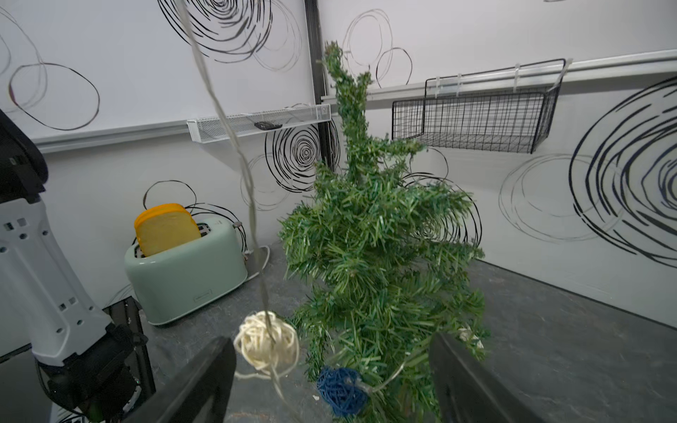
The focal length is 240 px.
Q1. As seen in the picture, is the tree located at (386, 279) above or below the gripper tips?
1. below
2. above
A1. 2

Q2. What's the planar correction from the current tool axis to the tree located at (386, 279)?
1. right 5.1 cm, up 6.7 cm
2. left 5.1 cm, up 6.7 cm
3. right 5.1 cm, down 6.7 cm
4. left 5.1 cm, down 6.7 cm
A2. 3

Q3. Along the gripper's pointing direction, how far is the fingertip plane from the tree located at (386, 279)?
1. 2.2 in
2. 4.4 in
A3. 2

